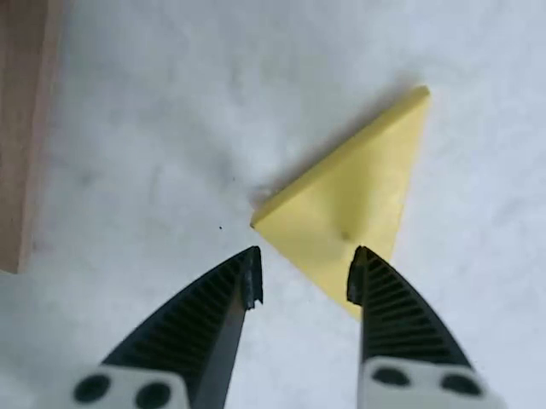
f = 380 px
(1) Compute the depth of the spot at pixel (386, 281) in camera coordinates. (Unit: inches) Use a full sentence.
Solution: The depth of the spot at pixel (386, 281) is 4.3in.
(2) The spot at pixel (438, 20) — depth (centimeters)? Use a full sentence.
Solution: The spot at pixel (438, 20) is at a depth of 10.3cm.
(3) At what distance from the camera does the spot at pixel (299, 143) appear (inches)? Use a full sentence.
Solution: From where the picture was taken, the spot at pixel (299, 143) is about 4.9in away.
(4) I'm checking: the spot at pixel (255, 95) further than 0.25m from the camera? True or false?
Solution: False.
